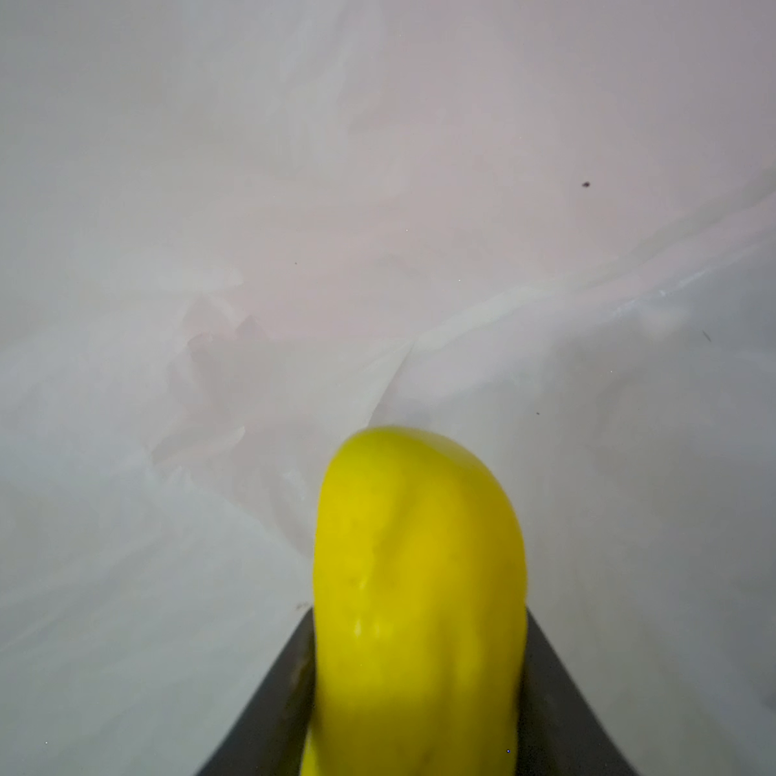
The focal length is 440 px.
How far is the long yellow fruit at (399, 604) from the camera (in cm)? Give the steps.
Real size ≈ 3.5 cm
Edge pixels: (315, 599), (525, 612)
Apparent size = √((525 - 315)² + (612 - 599)²) = 210 px
Distance = focal length × real size / apparent size = 440 × 3.5 / 210 = 7.3 cm
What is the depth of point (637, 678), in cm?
14.3
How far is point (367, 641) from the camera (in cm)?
6.5
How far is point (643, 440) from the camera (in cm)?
17.2
